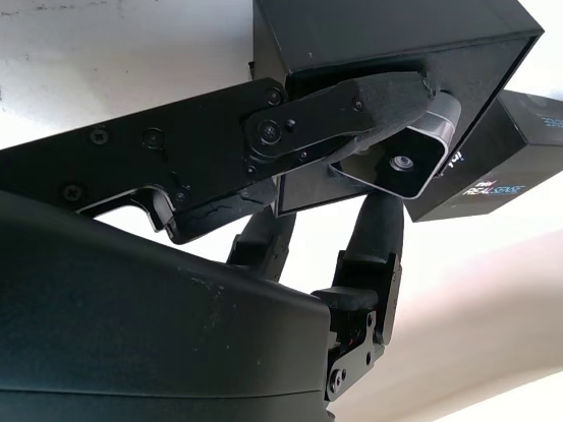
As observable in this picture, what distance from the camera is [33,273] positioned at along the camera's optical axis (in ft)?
0.165

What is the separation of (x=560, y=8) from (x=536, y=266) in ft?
3.233

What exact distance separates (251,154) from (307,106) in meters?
0.018

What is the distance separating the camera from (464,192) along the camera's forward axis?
241 mm

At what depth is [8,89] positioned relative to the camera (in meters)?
0.129

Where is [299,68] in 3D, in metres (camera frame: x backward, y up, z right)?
(-0.107, 0.039, 0.005)

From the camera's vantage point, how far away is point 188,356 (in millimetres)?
65

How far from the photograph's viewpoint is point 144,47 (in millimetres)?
129

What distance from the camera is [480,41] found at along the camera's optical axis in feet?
0.386

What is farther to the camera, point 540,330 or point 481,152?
point 540,330

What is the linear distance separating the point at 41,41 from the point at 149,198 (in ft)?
0.233

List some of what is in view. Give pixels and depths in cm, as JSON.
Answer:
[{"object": "lid", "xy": [517, 154], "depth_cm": 20.7}, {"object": "box", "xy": [391, 26], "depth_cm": 11.7}]

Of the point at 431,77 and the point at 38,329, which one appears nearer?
the point at 38,329

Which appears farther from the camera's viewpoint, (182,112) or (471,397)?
(471,397)

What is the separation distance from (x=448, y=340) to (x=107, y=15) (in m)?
1.002

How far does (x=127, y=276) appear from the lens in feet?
0.190

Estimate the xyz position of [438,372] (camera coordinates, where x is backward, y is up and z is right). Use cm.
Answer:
(-90.7, -37.0, 35.9)

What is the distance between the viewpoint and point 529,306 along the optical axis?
36.96 inches
